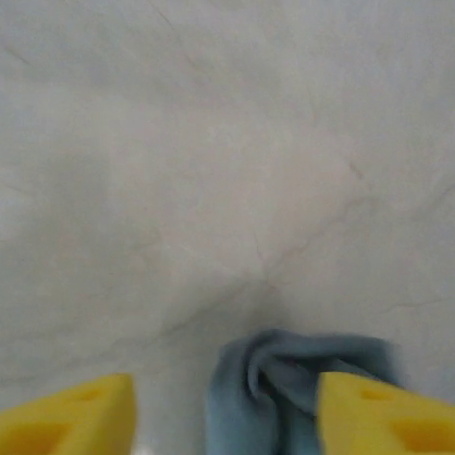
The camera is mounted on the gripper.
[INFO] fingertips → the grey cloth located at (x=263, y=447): 80 millimeters
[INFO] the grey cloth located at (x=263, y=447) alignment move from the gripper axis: right: 14 millimeters; down: 68 millimeters
